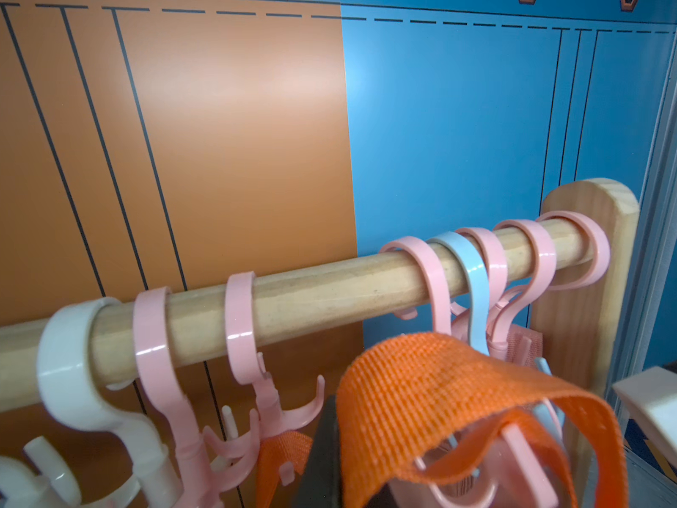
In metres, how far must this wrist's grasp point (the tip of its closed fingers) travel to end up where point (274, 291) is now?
0.050

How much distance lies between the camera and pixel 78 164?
0.844ft

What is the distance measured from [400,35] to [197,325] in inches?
13.72

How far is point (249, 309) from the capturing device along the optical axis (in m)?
0.113

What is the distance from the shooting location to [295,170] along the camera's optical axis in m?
0.316

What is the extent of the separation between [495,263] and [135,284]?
32.8 cm

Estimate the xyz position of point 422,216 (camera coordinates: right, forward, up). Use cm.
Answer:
(11.5, 38.5, 4.8)

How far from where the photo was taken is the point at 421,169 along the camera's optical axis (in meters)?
0.365

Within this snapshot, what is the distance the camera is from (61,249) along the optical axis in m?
0.270

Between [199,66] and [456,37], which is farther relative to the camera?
[456,37]

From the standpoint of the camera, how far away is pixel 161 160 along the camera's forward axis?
27.5 centimetres

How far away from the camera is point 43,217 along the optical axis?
0.260 metres

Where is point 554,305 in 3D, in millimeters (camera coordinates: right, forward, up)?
(146, 189, -33)

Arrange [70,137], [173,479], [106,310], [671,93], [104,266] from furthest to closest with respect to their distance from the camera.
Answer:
1. [671,93]
2. [104,266]
3. [70,137]
4. [173,479]
5. [106,310]

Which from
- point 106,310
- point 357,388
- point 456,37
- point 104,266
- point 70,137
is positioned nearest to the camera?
point 357,388

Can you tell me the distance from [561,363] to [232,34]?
37.2 centimetres

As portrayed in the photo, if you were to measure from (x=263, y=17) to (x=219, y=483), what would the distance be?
1.127ft

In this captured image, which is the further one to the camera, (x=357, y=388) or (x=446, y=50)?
(x=446, y=50)

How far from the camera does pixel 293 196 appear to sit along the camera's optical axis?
1.057 ft

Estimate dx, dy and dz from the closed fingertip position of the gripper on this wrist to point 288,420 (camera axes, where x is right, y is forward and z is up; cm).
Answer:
(-3.2, 7.5, -4.3)

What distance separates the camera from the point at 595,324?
0.170m

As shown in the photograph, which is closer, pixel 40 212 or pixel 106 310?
pixel 106 310

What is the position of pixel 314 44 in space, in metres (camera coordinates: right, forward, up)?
(-0.024, 0.289, 0.201)

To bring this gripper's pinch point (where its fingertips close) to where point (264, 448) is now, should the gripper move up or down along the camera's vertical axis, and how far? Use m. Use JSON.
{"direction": "down", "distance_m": 0.054}

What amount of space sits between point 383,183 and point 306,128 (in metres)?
0.112

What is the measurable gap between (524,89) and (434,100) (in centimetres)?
14.8

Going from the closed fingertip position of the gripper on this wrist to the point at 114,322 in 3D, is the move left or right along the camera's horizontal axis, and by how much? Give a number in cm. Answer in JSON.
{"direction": "left", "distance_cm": 8.3}
